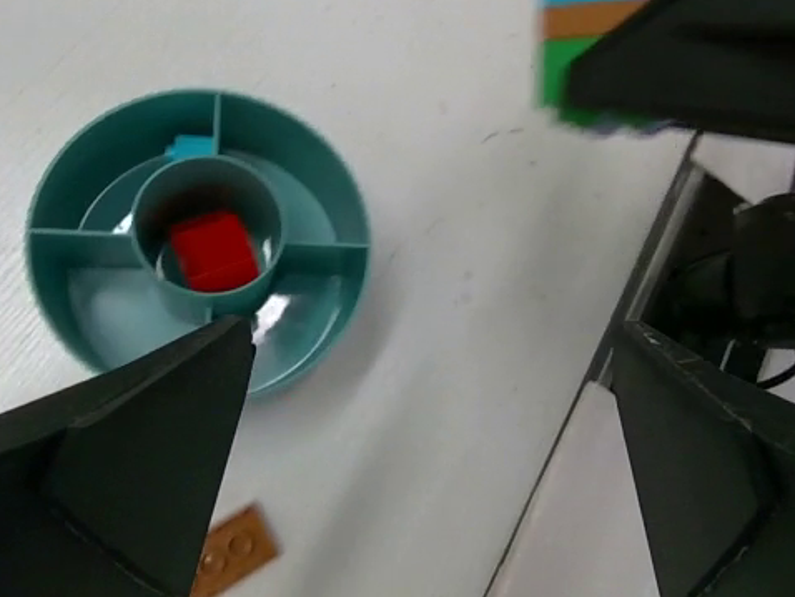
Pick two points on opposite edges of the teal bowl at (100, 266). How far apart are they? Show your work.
True size ≈ 15.0 cm
Edges: (30, 210), (369, 264)
Size in pixels = √((369 - 30)² + (264 - 210)²) = 343 px
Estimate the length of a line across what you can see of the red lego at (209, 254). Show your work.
True size ≈ 3.3 cm
Edges: (179, 265), (249, 241)
Size in pixels = √((249 - 179)² + (265 - 241)²) = 74 px
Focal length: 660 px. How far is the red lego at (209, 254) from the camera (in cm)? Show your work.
Depth = focal length × true size / size in pixels = 660 × 3.3 / 74 = 29.4 cm
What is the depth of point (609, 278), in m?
0.475
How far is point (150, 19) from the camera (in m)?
0.406
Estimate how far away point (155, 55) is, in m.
0.402
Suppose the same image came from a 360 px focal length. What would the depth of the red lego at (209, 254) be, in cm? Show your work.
Depth = focal length × true size / size in pixels = 360 × 3.3 / 74 = 16.1 cm
